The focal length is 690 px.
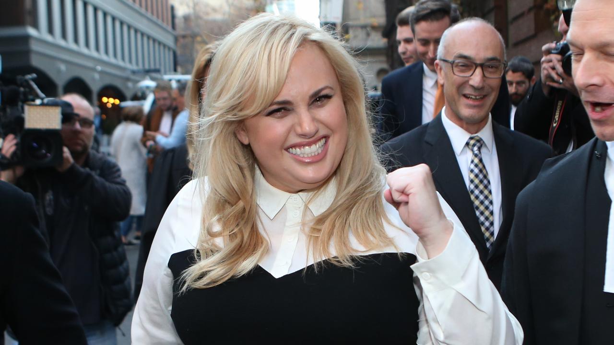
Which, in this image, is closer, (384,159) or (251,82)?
(251,82)

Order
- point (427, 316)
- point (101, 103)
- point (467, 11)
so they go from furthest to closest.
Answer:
point (101, 103) > point (467, 11) > point (427, 316)

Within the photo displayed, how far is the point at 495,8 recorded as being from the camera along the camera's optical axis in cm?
1062

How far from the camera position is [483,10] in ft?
37.2

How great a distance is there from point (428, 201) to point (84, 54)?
149 feet

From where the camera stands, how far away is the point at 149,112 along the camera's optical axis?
9.70 metres

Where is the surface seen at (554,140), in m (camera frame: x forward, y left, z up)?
(3.79, -1.36, 0.18)

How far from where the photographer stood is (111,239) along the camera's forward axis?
435 cm

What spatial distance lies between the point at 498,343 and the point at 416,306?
0.93 ft

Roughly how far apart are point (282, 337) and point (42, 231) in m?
2.45

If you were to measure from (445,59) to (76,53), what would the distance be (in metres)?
42.1

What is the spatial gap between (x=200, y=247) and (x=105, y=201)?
215cm

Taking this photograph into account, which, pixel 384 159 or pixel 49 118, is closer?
pixel 384 159

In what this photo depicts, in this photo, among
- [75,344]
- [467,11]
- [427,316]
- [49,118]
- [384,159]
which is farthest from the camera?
[467,11]

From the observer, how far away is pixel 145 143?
930 cm

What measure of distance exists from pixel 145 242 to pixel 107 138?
88.9 feet

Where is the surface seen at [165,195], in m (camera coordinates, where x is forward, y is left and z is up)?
(4.23, 0.87, -0.14)

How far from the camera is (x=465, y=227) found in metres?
3.26

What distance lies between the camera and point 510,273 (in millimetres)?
2332

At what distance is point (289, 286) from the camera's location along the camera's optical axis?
212 cm

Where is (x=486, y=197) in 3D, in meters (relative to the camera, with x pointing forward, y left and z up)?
(3.37, -0.88, -0.12)

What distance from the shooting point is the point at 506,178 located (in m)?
3.42

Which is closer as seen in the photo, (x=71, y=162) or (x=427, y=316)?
(x=427, y=316)
